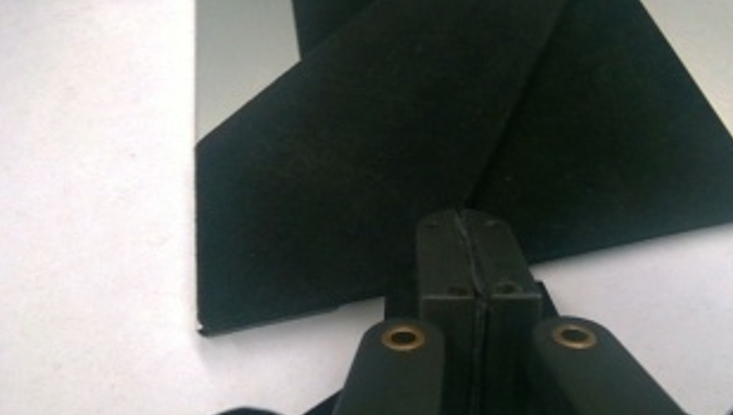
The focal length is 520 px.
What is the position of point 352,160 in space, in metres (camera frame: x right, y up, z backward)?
(-0.003, 0.011, -0.116)

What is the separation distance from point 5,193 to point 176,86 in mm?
50

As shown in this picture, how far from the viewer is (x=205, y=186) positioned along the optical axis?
0.434 ft

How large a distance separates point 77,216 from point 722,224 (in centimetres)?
15.5

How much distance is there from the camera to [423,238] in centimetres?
8.9

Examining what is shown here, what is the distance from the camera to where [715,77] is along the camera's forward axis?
137mm

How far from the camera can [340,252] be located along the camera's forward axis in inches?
3.86

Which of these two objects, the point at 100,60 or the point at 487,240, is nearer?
the point at 487,240

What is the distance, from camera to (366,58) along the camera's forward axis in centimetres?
14.4

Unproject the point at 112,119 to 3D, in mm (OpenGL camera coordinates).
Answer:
(-69, 24, -147)

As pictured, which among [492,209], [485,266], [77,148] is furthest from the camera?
[77,148]

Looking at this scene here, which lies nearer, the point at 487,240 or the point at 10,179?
the point at 487,240

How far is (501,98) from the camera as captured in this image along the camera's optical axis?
0.128 m

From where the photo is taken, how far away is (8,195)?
13.6 centimetres

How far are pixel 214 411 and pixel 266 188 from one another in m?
0.046

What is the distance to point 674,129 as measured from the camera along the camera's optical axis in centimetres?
12.4

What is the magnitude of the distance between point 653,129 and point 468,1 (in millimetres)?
71

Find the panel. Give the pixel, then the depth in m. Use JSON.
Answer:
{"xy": [385, 145], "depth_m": 0.119}
